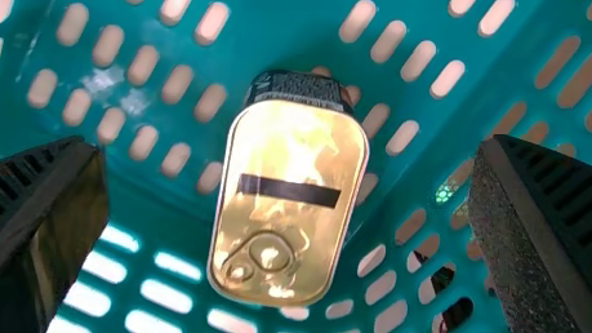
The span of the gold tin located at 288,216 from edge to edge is 0.055 metres.
